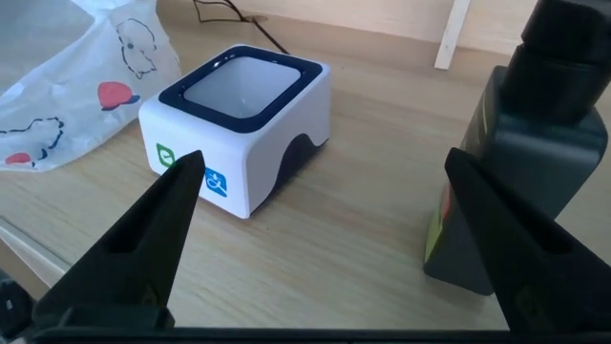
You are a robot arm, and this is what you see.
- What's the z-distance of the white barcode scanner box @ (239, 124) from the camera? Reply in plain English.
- The camera sees the white barcode scanner box @ (239, 124) at a depth of 19.0 cm.
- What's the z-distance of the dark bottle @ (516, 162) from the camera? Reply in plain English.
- The camera sees the dark bottle @ (516, 162) at a depth of 12.3 cm.
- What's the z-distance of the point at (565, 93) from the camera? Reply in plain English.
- The camera sees the point at (565, 93) at a depth of 11.2 cm.
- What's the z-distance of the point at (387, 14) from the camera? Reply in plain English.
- The camera sees the point at (387, 14) at a depth of 46.4 cm.
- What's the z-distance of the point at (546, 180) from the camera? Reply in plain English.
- The camera sees the point at (546, 180) at a depth of 12.2 cm.
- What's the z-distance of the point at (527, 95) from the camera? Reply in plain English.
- The camera sees the point at (527, 95) at a depth of 12.0 cm.
